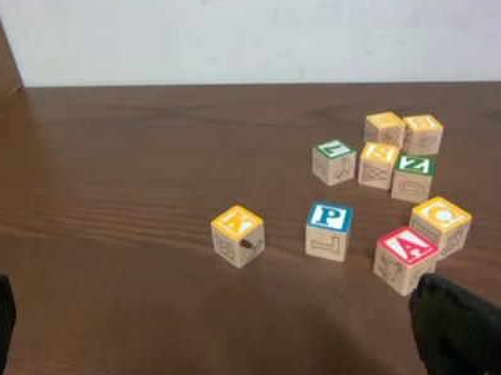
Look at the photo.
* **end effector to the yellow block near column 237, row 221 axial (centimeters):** 19.0
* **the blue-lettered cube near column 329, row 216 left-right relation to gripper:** right
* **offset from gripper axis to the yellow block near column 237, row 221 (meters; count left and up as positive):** [-0.022, -0.114]
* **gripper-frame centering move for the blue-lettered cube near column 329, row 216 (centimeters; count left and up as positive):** [-9.1, -10.7]
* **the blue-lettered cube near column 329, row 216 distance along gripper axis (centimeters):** 18.6
